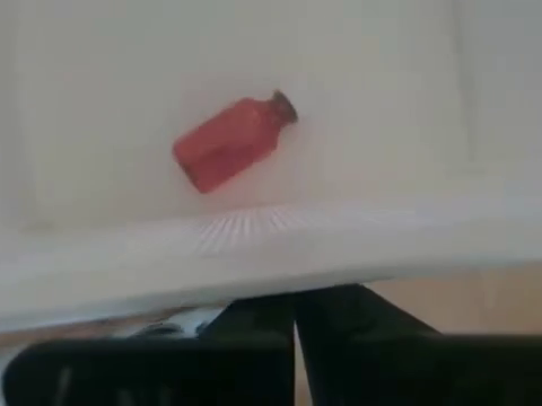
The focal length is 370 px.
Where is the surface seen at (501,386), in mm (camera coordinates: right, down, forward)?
(22, 18, 36)

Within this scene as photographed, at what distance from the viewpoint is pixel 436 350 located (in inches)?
1.40

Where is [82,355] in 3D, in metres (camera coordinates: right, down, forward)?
(-0.018, 0.015, 0.035)

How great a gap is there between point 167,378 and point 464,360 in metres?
0.029

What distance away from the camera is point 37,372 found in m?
0.035

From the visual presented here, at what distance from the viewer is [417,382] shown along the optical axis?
0.118 ft

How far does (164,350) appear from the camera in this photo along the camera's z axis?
0.035 meters

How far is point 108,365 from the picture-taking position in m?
0.035

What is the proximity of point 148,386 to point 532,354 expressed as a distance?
3.7cm

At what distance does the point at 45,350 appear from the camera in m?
0.035

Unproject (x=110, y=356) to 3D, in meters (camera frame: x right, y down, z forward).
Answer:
(-0.016, 0.015, 0.035)

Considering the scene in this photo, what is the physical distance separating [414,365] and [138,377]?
27 millimetres

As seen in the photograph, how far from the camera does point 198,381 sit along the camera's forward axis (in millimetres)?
36

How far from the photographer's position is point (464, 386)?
3.6cm

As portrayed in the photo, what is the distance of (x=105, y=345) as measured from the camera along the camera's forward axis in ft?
0.116
